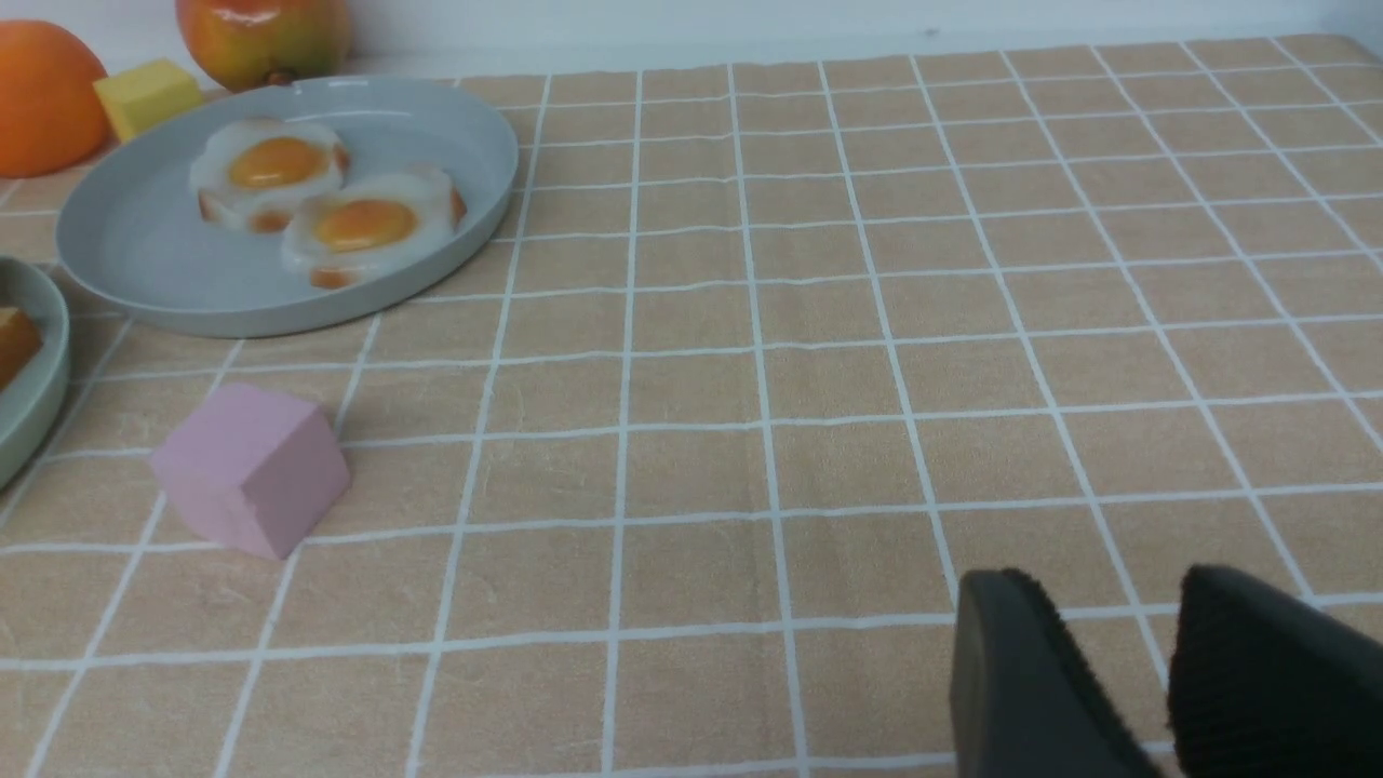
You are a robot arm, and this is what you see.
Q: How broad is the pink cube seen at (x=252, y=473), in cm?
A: ~5.4 centimetres
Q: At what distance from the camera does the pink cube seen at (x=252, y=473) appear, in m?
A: ~0.272 metres
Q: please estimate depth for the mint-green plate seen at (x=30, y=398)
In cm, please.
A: ~34.2 centimetres
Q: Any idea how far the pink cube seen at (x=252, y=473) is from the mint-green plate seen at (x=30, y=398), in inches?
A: ~5.2 inches
